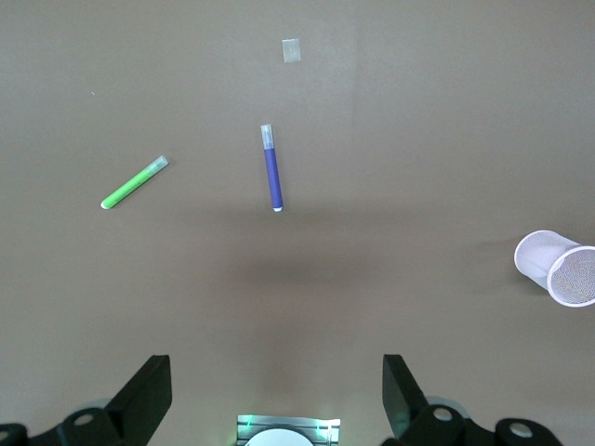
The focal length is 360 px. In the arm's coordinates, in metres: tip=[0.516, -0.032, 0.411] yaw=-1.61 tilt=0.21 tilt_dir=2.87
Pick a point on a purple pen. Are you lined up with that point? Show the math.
Purple pen: pixel (271, 168)
Spot straight below the gripper: (306, 189)
Error right in the picture ≈ -0.051 m
Error up in the picture ≈ 0.033 m
Picture right, in the arm's axes = (cos(yaw), sin(yaw)) = (cos(-1.61), sin(-1.61)) = (-0.039, -0.999)
Picture up, in the arm's axes = (-sin(yaw), cos(yaw)) = (0.999, -0.039)
Move = error right × picture right + error up × picture up = -0.051 × (-0.039, -0.999) + 0.033 × (0.999, -0.039) = (0.035, 0.050) m
Goal = tip + move = (0.516, -0.032) + (0.035, 0.050) = (0.551, 0.018) m
Length of the move = √(0.035² + 0.050²) = 0.061 m
Lined up (within 0.02 m)? 0.061 ≥ 0.02, so no
